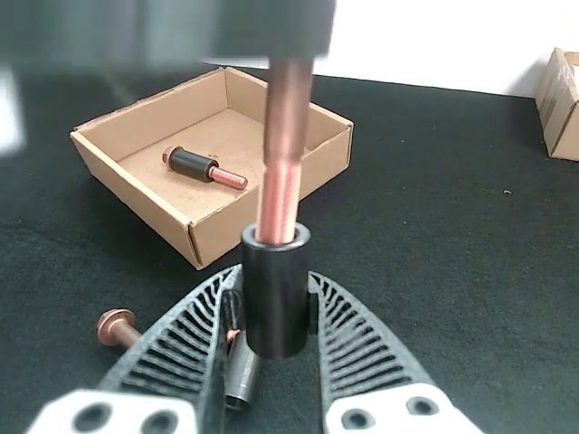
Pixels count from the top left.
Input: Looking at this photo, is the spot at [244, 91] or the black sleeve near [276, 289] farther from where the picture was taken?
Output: The spot at [244, 91] is farther.
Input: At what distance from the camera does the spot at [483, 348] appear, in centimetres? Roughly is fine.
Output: The spot at [483, 348] sits about 23cm away.
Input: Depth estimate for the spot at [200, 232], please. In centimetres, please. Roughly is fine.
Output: 26cm or so.
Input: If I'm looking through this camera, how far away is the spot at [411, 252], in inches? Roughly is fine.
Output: Around 11in.
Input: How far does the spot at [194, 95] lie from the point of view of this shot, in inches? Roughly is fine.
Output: Maybe 16in.
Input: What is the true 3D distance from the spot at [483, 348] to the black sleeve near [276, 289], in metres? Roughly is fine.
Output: It's about 0.17m.
